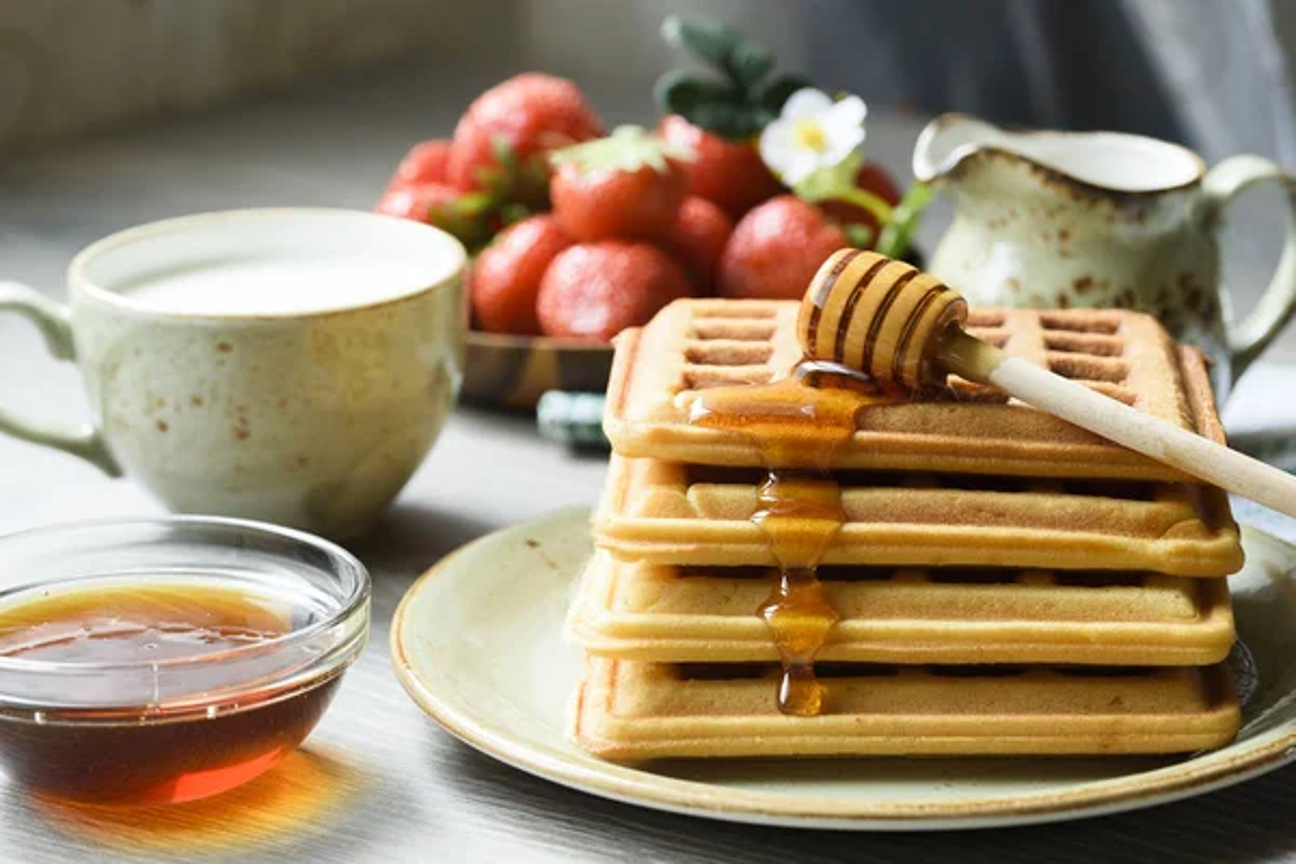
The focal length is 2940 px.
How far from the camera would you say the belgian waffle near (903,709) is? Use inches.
Close to 20.1 in.

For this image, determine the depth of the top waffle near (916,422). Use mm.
513 mm or so.

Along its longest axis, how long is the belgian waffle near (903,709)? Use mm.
It measures roughly 114 mm.

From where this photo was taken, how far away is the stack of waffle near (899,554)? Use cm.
50.8 cm, roughly.

